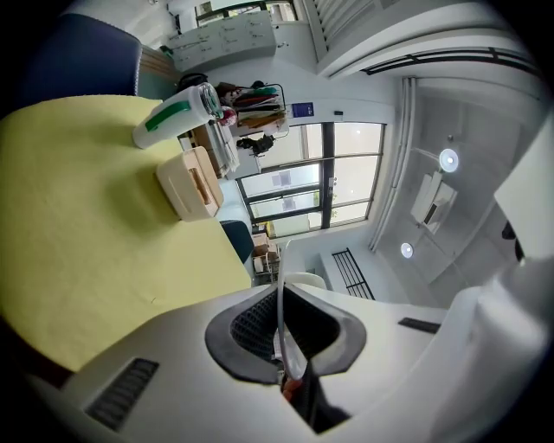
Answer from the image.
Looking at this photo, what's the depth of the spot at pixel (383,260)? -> about 4.58 m
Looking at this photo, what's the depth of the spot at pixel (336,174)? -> about 3.58 m
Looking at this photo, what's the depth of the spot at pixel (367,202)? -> about 4.37 m
